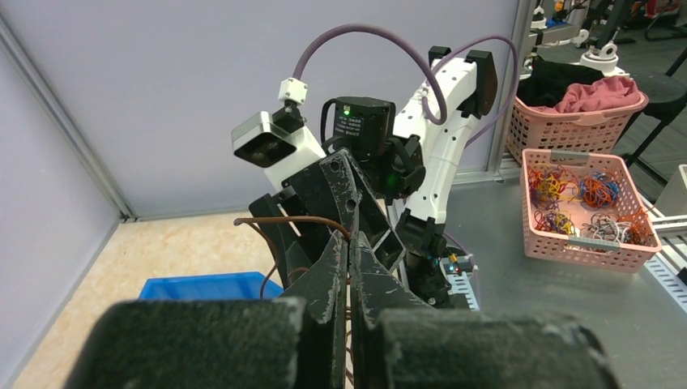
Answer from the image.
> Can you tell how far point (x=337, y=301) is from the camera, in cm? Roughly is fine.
8 centimetres
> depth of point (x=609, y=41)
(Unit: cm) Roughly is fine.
116 centimetres
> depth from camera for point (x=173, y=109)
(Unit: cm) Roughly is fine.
80 centimetres
